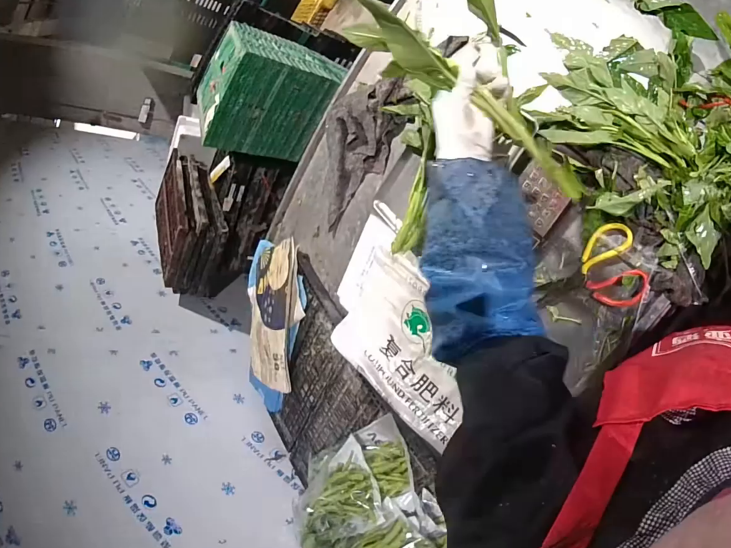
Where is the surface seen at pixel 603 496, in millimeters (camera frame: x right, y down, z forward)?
(140, 143, 176)

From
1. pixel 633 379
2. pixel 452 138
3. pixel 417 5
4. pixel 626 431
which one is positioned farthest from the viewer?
pixel 417 5

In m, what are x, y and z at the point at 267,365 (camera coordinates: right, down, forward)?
(-0.378, 0.339, 1.397)

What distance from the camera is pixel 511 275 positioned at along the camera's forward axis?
378mm

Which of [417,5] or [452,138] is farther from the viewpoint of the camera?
[417,5]

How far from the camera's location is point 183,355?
1.58 meters

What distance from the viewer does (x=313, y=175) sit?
1.30m

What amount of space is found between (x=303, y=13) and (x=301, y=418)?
352.9 cm

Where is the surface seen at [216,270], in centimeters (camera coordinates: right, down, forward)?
(-75.2, -1.6, 182.5)

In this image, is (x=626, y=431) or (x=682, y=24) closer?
(x=626, y=431)

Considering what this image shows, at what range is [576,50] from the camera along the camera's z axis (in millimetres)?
605

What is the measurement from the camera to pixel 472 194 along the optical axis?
376 mm

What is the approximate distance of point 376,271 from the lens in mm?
1025

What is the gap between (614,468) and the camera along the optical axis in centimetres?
18.5

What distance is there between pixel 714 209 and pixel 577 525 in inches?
20.58

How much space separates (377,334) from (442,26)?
0.86 meters

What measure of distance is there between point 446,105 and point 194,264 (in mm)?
1580

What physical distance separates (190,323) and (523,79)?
1.73m

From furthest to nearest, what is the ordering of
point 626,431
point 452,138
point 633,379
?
point 452,138, point 633,379, point 626,431

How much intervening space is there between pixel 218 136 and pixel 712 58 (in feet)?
5.07

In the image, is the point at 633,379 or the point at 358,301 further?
the point at 358,301

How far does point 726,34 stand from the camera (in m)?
0.36

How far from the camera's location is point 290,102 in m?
1.40
